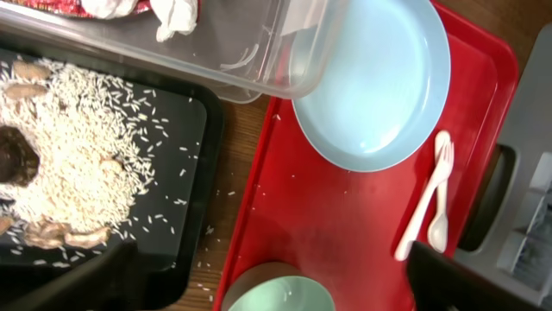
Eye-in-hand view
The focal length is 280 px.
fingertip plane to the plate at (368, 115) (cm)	21.6
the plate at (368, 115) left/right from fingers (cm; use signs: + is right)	9.7
